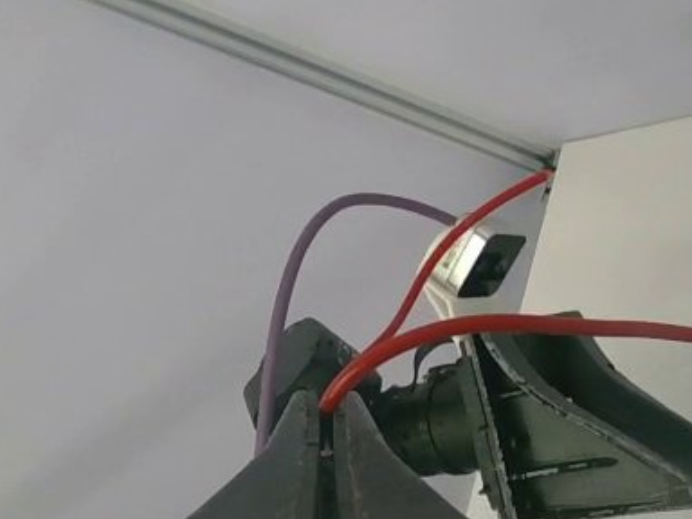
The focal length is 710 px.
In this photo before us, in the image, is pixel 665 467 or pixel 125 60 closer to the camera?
pixel 665 467

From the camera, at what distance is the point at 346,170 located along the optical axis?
88.4cm

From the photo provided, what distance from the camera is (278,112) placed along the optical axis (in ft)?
2.791

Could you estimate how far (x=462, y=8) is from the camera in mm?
640

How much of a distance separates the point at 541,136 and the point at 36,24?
1.971ft

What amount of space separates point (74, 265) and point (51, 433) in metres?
0.189

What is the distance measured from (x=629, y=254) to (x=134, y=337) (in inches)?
21.68

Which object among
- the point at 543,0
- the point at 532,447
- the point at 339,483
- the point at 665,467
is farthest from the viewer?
the point at 543,0

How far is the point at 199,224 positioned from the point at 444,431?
0.509m

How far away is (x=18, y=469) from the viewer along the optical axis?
750 mm

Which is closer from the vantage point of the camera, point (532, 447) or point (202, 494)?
point (532, 447)

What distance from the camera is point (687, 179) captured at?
703mm

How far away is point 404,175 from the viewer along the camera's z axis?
0.913 metres

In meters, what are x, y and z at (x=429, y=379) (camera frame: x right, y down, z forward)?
(0.048, 0.070, 0.404)

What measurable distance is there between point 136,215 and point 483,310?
19.99 inches

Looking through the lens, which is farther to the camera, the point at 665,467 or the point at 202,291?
the point at 202,291

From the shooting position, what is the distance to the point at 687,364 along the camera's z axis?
0.634 meters

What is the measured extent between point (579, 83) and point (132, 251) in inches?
20.04

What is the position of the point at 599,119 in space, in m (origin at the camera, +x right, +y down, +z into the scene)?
(0.281, -0.154, 0.798)

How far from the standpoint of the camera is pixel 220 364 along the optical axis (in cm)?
83.2

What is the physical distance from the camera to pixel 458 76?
79.0cm

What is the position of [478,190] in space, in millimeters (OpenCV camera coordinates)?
(177, -91, 952)

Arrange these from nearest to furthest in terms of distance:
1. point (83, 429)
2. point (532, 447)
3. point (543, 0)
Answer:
point (532, 447) → point (543, 0) → point (83, 429)
